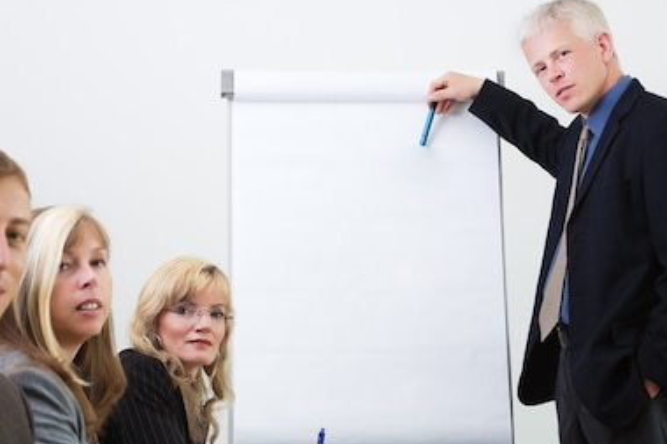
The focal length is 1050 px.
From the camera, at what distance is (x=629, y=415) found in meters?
2.32

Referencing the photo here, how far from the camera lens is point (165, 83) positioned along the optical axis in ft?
11.9

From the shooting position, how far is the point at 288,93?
310cm

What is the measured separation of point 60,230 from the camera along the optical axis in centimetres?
170

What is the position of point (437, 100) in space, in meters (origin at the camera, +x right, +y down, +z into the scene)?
(0.30, -0.35, 3.06)

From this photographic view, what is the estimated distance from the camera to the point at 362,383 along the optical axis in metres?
2.96

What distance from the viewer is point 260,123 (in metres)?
3.08

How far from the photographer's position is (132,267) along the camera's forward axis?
11.6ft

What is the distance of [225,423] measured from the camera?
350cm

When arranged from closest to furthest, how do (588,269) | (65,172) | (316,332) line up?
1. (588,269)
2. (316,332)
3. (65,172)

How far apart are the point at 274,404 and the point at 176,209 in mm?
926

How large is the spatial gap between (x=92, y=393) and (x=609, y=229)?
129 cm

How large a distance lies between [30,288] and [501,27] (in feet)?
8.07

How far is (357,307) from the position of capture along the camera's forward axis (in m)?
3.00

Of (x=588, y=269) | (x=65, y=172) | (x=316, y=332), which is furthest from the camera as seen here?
(x=65, y=172)

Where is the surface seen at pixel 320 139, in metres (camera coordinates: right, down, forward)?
(-0.04, -0.24, 3.08)

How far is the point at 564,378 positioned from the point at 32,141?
1992mm

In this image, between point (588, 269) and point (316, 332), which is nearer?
point (588, 269)

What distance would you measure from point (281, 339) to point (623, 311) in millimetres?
989

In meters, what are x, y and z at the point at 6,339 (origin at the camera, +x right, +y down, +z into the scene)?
(-0.50, 0.18, 1.60)

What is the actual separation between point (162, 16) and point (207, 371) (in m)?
1.65

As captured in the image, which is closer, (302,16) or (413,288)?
(413,288)

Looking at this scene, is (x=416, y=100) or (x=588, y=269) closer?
(x=588, y=269)
